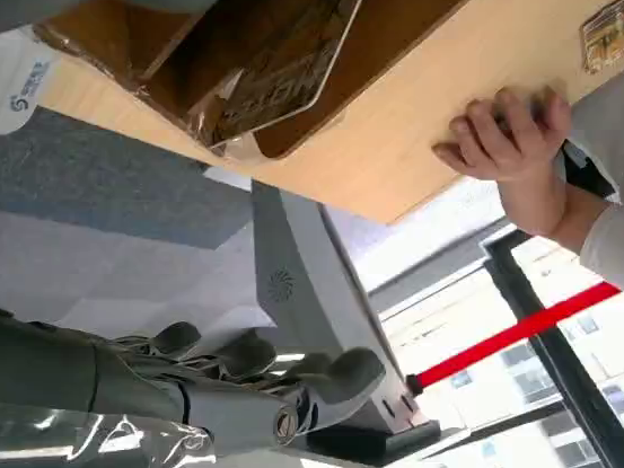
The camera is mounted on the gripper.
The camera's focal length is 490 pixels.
How much distance separates the camera from the spot at pixel column 227, row 307? Report lengths in feet. Just the number.
=> 9.2
What's the range from the camera to the spot at pixel column 97, row 323? Report lengths in feet. Just the number.
=> 7.6
What is the distance between the spot at pixel column 198, row 93 and the spot at pixel column 97, row 323, measured point to point? Report lengths in feet. Just the number.
=> 8.0
What's the depth to the spot at pixel column 20, row 62? Report lengths in feet. Just the number.
=> 0.8
The spot at pixel column 227, row 307 is how far from the spot at pixel column 3, row 244? Report lengths in feet. Just the number.
=> 4.7
How far is the spot at pixel column 20, row 62 to the spot at pixel column 539, row 2? Report lengths in feet. Just the number.
=> 1.3
Quick one: the spot at pixel column 3, row 244 or the spot at pixel column 539, row 2, which is farther out from the camera?
=> spot at pixel column 3, row 244
